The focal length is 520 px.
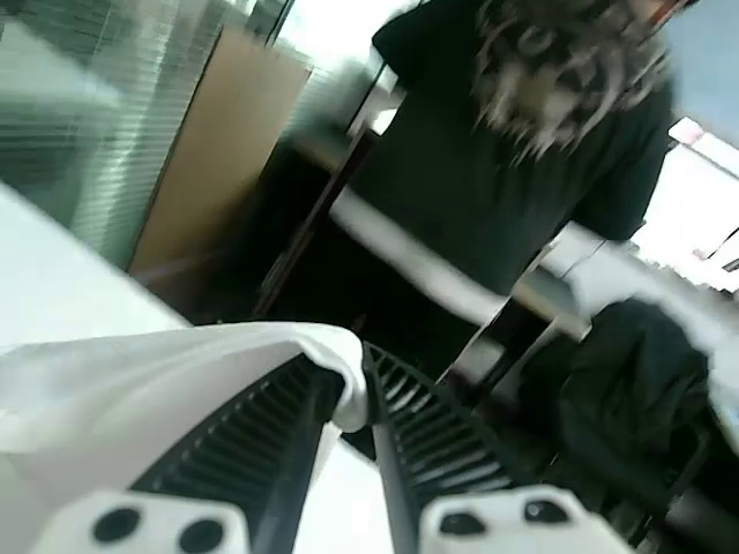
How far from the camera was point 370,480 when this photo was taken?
56.3 cm

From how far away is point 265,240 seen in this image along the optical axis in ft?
7.12

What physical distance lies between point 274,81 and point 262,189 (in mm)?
473

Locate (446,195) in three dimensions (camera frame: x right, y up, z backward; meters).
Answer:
(0.121, 0.151, -0.958)

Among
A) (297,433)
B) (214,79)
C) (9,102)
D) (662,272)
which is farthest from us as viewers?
(662,272)

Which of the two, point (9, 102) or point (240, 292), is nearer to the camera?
point (9, 102)

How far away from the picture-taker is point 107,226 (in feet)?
4.48

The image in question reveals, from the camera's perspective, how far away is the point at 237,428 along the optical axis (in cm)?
9.9

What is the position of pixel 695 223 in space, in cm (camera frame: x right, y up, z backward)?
(131.2, 22.5, -217.6)

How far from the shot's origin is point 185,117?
1299mm

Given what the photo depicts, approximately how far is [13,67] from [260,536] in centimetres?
107.9

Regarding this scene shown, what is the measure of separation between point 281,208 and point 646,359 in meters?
1.48

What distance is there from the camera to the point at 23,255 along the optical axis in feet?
1.83

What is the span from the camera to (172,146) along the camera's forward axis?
1.34m

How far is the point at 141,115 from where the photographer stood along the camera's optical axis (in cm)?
118.9

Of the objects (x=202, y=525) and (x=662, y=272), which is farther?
(x=662, y=272)

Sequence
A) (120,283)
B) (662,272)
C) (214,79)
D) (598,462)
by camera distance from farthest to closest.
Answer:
(662,272) → (598,462) → (214,79) → (120,283)

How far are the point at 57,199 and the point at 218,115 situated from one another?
44.5 cm

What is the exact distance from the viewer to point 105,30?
0.97 meters

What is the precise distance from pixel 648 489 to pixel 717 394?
45.3cm

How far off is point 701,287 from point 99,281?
7.409 ft

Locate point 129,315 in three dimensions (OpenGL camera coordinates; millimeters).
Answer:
(-276, -42, -576)

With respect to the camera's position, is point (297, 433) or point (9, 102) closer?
point (297, 433)
